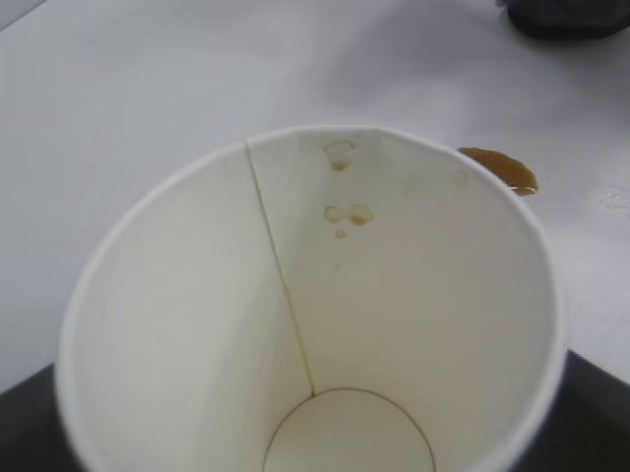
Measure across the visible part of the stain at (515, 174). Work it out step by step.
Real size ≈ 3.3 cm
Endpoints: (478, 147), (537, 191)
Apparent size = √((537 - 478)² + (191 - 147)²) = 74 px
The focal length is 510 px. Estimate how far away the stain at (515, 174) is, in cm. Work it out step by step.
Depth = focal length × real size / apparent size = 510 × 3.3 / 74 = 22.7 cm
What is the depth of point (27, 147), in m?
0.250
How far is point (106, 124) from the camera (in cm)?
25.5
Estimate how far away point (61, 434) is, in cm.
7.2
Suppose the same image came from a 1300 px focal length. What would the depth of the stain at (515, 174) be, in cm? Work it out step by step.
Depth = focal length × real size / apparent size = 1300 × 3.3 / 74 = 58.0 cm
